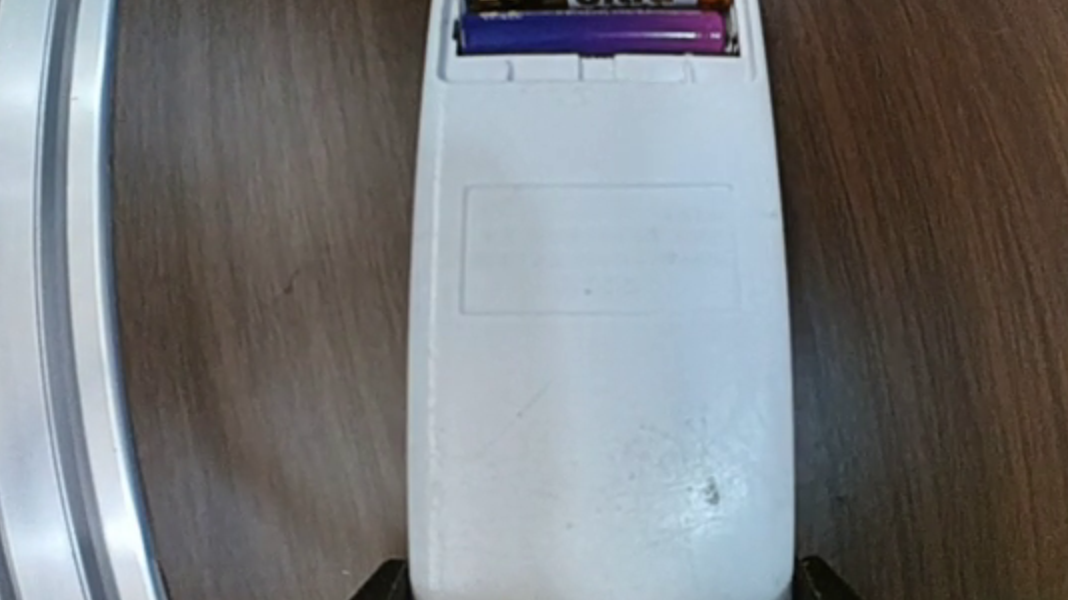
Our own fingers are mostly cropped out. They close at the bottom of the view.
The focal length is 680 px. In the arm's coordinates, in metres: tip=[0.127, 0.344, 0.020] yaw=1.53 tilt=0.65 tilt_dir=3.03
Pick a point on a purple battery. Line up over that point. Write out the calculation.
Purple battery: pixel (625, 31)
Where the gripper would land: (599, 579)
Gap right in the picture: about 0.005 m
Gap up in the picture: about 0.085 m
Picture right, in the arm's axes = (cos(yaw), sin(yaw)) = (cos(1.53), sin(1.53)) = (0.041, 0.999)
Picture up, in the arm's axes = (-sin(yaw), cos(yaw)) = (-0.999, 0.041)
Move = gap right * picture right + gap up * picture up = 0.005 * (0.041, 0.999) + 0.085 * (-0.999, 0.041) = (-0.085, 0.008) m
Target = tip + move = (0.127, 0.344) + (-0.085, 0.008) = (0.042, 0.352) m
Distance to move = sqrt((-0.085)^2 + 0.008^2) = 0.085 m
Lined up to begin with (within 0.02 m)? 0.085 >= 0.02, so no
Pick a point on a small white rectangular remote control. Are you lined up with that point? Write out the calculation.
Small white rectangular remote control: pixel (603, 431)
Where the gripper would land: (599, 579)
Gap right in the picture: about 0.000 m
Gap up in the picture: about 0.026 m
Picture right, in the arm's axes = (cos(yaw), sin(yaw)) = (cos(1.53), sin(1.53)) = (0.041, 0.999)
Picture up, in the arm's axes = (-sin(yaw), cos(yaw)) = (-0.999, 0.041)
Move = gap right * picture right + gap up * picture up = 0.000 * (0.041, 0.999) + 0.026 * (-0.999, 0.041) = (-0.026, 0.001) m
Target = tip + move = (0.127, 0.344) + (-0.026, 0.001) = (0.101, 0.345) m
Distance to move = sqrt((-0.026)^2 + 0.001^2) = 0.026 m
Lined up (within 0.02 m)? 0.026 >= 0.02, so no
